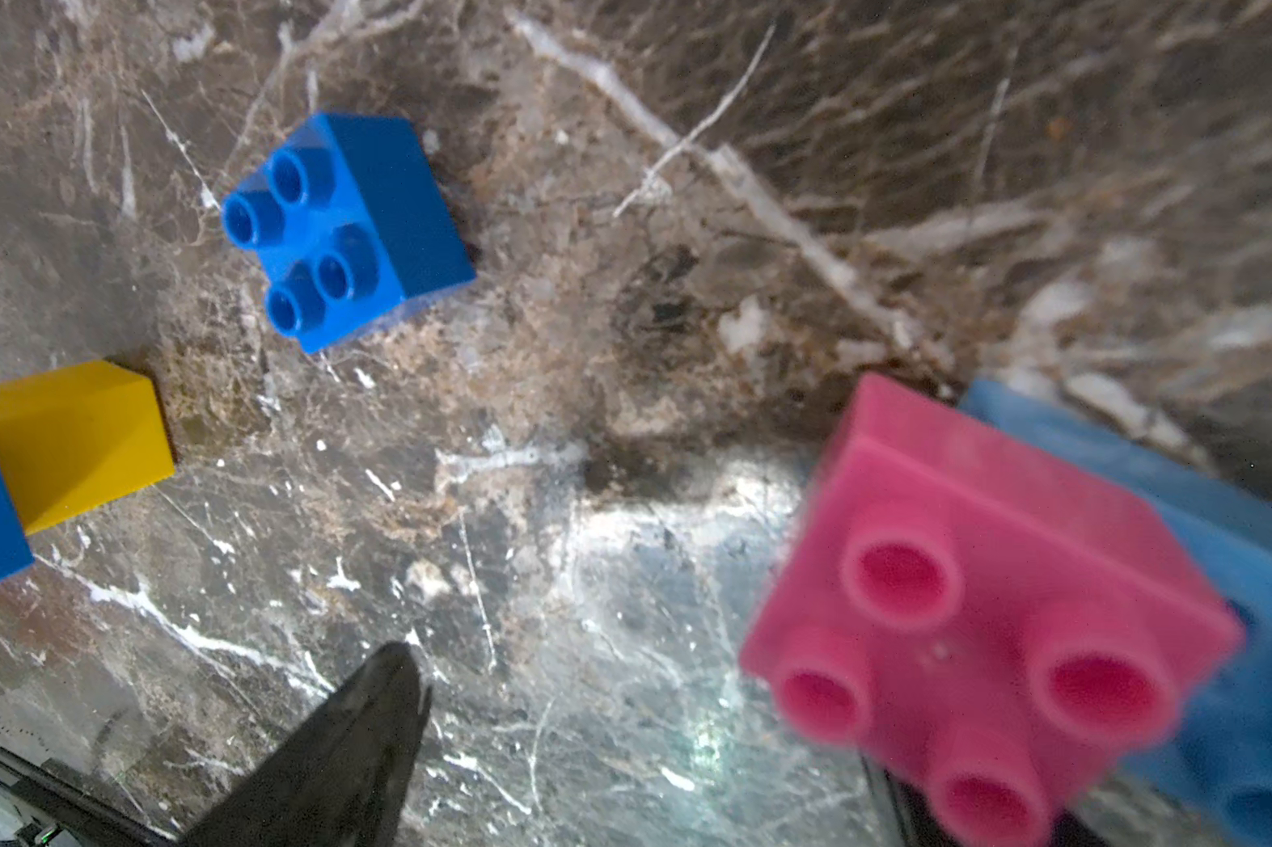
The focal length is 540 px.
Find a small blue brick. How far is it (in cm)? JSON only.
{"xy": [339, 215], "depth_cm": 9.3}
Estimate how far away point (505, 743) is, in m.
0.15
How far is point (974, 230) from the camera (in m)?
0.07
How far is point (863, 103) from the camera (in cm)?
7.5
